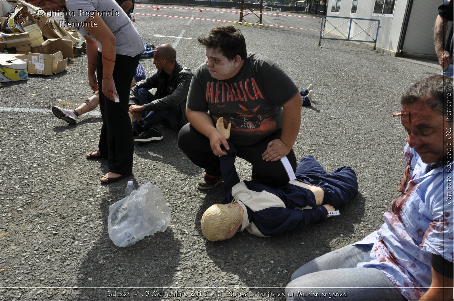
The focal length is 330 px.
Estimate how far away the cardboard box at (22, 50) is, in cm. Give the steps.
Edges: (16, 51), (30, 48)
Real size ≈ 30.5 cm
Apparent size = sqrt((30 - 16)^2 + (51 - 48)^2) = 14 px
Depth = focal length * real size / apparent size = 330 * 30.5 / 14 = 718.9 cm
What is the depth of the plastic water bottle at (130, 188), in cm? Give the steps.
Edges: (131, 180), (126, 196)
Real size ≈ 13.2 cm
Apparent size = sqrt((131 - 126)^2 + (196 - 180)^2) = 17 px
Depth = focal length * real size / apparent size = 330 * 13.2 / 17 = 256.2 cm
